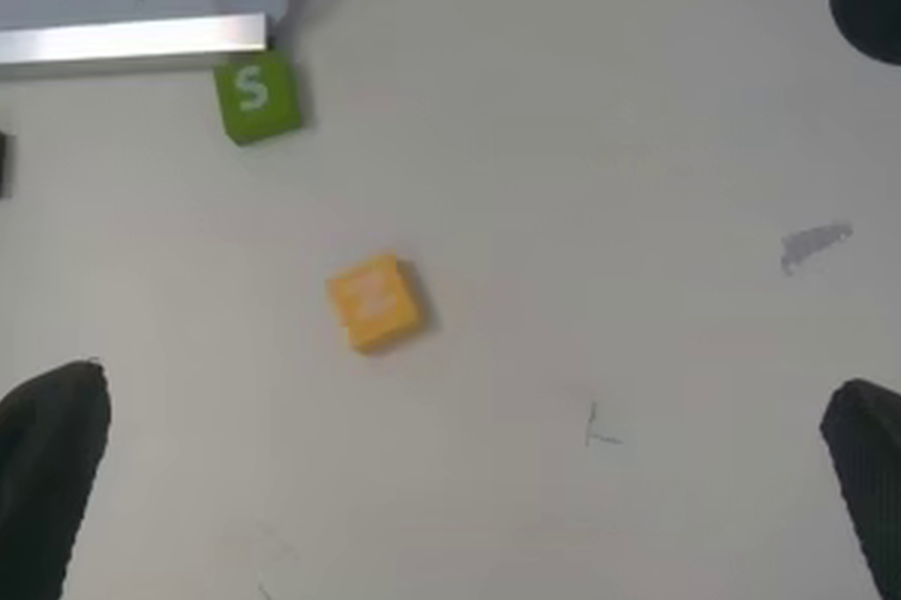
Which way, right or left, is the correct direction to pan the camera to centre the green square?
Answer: left
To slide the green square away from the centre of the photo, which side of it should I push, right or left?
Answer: right
